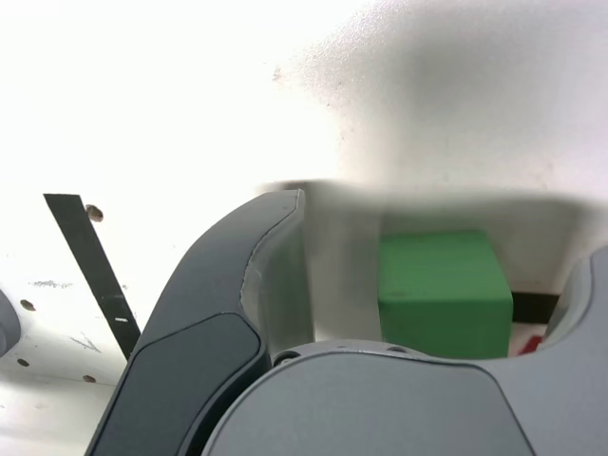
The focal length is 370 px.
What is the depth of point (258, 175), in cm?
14.7
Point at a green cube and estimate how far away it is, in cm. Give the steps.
Pixel: (444, 294)
Opposite edges: (378, 294), (510, 294)
Apparent size = 510 - 378 = 132 px
Real size ≈ 4.0 cm
Distance = focal length · real size / apparent size = 370 · 4.0 / 132 = 11.2 cm
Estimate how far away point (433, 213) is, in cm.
14.3
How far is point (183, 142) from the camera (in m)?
0.146
